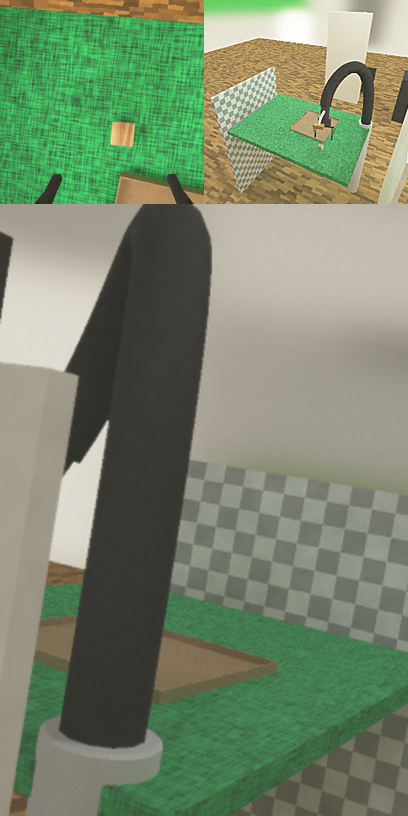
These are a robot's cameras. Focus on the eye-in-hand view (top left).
[request] How far away along the pointing direction is the block at (122,134) from the gripper fingertips, in cm?
[reply] 3.7 cm
[request] how much do we translate the arm in the plane perpendicular to the gripper's axis to target the block at (122,134)
[cm]
[reply] right by 0.7 cm; up by 1.8 cm
